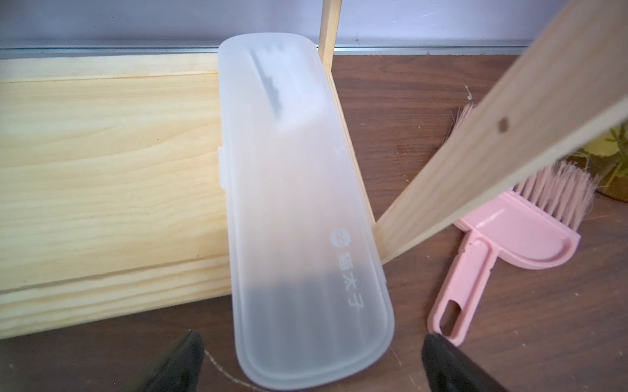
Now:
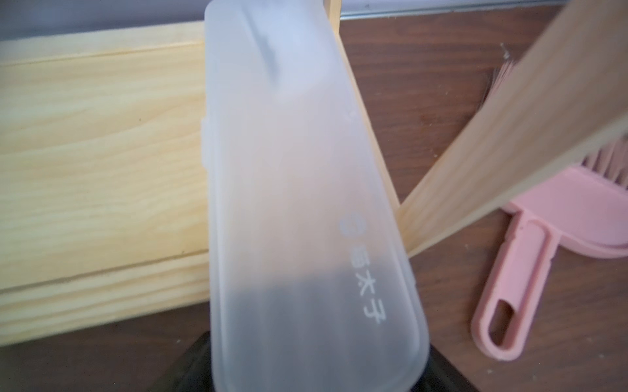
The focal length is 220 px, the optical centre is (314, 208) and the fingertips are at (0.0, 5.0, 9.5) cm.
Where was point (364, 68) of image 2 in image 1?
[351, 100]
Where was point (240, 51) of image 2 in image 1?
[248, 87]
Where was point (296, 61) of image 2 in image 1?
[295, 98]
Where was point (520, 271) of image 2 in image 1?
[467, 278]
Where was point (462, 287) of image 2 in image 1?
[422, 290]
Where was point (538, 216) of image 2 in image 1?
[483, 235]
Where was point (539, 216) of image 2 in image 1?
[484, 234]
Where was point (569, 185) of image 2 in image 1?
[509, 210]
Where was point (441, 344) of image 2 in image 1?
[403, 334]
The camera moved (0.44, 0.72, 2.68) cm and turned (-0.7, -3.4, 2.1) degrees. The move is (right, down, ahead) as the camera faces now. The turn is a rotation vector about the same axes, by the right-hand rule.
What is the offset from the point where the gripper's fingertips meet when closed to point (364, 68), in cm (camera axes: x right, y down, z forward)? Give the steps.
Match in image 1: (351, 100)
Lens distortion: small
With the camera's turn undone = (351, 100) rotated by (0.7, 3.4, -2.1) degrees = (361, 94)
Disparity in y = 94 - 68 = 26 px
Pixels from centre = 94 - 208 = -114 px
Depth = (focal length * move down - pixels from centre * move ahead) / disparity = (220 * 0.72 - (-114) * 2.68) / 26 = (158.4 - (-305.52)) / 26 = 463.92 / 26 = 17.8 cm
Right of the camera ~ 4.1 cm
Down from the camera ~ -10.7 cm
Offset = (right, down, depth) - fingertips = (4.1, -10.7, 17.8) - (0.0, 5.0, 9.5) = (4.1, -15.7, 8.3) cm
Between the fingers? no
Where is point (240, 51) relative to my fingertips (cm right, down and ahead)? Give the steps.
Match in image 1: (248, 87)
Lens distortion: small
With the camera's turn undone = (248, 87) rotated by (0.7, 3.4, -2.1) degrees = (257, 88)
Disparity in y = 88 - 51 = 37 px
Pixels from centre = 88 - 208 = -120 px
Depth = (focal length * move down - pixels from centre * move ahead) / disparity = (220 * 0.72 - (-120) * 2.68) / 37 = (158.4 - (-321.6)) / 37 = 480 / 37 = 13.0 cm
Right of the camera ~ -4.3 cm
Down from the camera ~ -8.7 cm
Offset = (right, down, depth) - fingertips = (-4.3, -8.7, 13.0) - (0.0, 5.0, 9.5) = (-4.3, -13.7, 3.5) cm
Between the fingers? no
